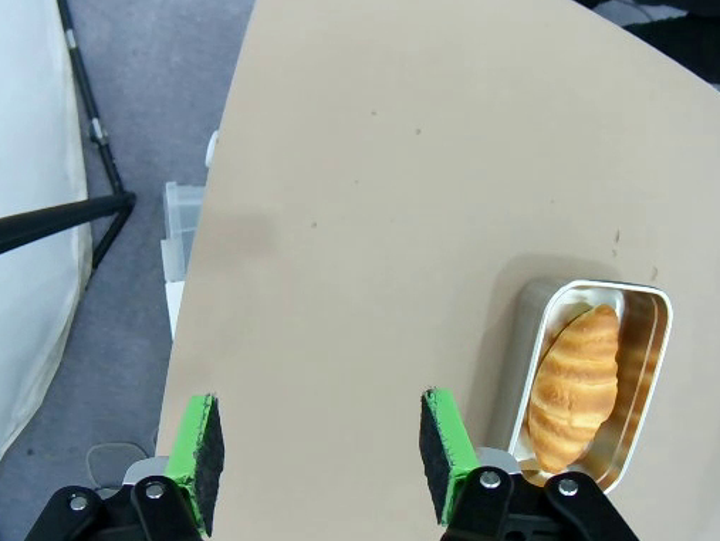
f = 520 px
Between pixel <404, 406> and pixel <87, 401>, the one lying at greater depth is pixel <87, 401>.
Pixel <125, 14> is at a depth of 4.0 ft.
In this image, the depth of pixel <111, 483> is roughly 4.6 ft.
Of pixel <405, 178> and pixel <212, 95>, nearest the camera position is pixel <405, 178>.
